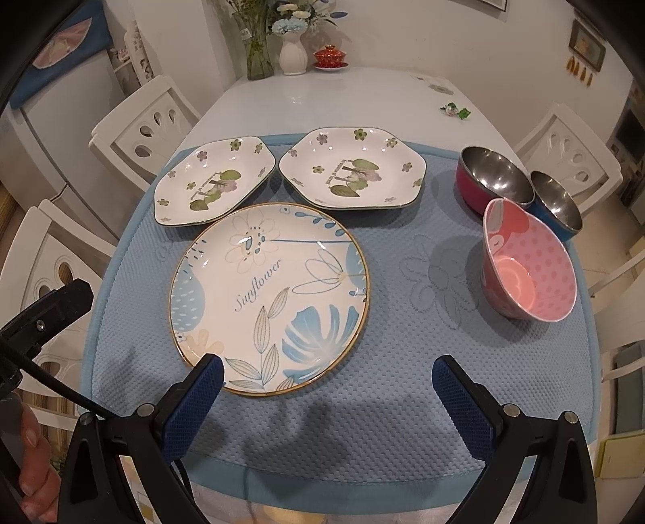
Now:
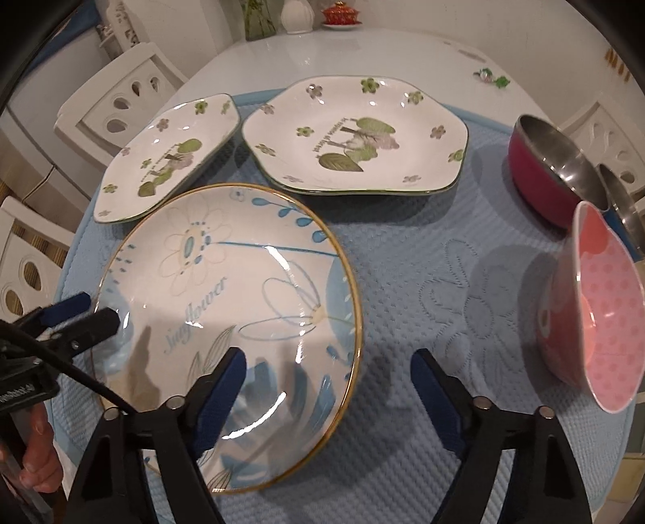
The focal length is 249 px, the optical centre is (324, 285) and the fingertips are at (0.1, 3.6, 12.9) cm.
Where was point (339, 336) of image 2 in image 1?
[356, 283]
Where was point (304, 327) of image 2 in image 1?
[334, 284]
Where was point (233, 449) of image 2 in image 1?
[292, 365]
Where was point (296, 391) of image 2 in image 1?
[332, 320]
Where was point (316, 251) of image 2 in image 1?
[338, 241]
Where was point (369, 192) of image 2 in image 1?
[364, 208]
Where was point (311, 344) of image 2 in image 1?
[339, 292]
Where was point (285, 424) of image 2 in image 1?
[328, 340]
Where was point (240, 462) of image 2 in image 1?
[299, 370]
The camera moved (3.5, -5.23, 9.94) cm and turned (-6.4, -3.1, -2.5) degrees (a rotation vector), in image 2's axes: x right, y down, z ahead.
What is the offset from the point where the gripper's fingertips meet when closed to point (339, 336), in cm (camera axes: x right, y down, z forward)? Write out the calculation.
Match in image 1: (356, 283)
Lens distortion: small
Without the rotation = (356, 283) rotated by (6.4, 3.1, 2.5) degrees = (371, 257)
Parallax in y = 257 - 336 = -79 px
Pixels from centre = 257 - 285 = -28 px
Depth = (focal length × move down - pixels from centre × move ahead) / parallax = (249 × (-5.23) - (-28) × 9.94) / (-79) = (-1302.27 - (-278.32)) / (-79) = -1023.95 / (-79) = 13.0 cm
Right of the camera = (x - centre x) × depth / focal length = (339 - 324) × 13.0 / 249 = 0.8 cm
Down from the camera = (y - centre y) × depth / focal length = (336 - 285) × 13.0 / 249 = 2.7 cm
From the fingertips = (right, down, depth) - fingertips = (0.8, 2.7, 13.0) - (0.1, 3.6, 12.9) = (0.7, -0.9, 0.1) cm
Would closing now pinch that exact spot? yes
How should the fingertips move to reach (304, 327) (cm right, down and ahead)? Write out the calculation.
Match in image 1: (334, 284)
Lens distortion: small
Without the rotation = (334, 284) rotated by (6.4, 3.1, 2.5) degrees = (348, 257)
Parallax in y = 257 - 327 = -70 px
Pixels from centre = 257 - 285 = -28 px
Depth = (focal length × move down - pixels from centre × move ahead) / parallax = (249 × (-5.23) - (-28) × 9.94) / (-70) = (-1302.27 - (-278.32)) / (-70) = -1023.95 / (-70) = 14.6 cm
Right of the camera = (x - centre x) × depth / focal length = (304 - 324) × 14.6 / 249 = -1.2 cm
Down from the camera = (y - centre y) × depth / focal length = (327 - 285) × 14.6 / 249 = 2.5 cm
From the fingertips = (right, down, depth) - fingertips = (-1.2, 2.5, 14.6) - (0.1, 3.6, 12.9) = (-1.3, -1.1, 1.7) cm
Would closing now pinch that exact spot? no
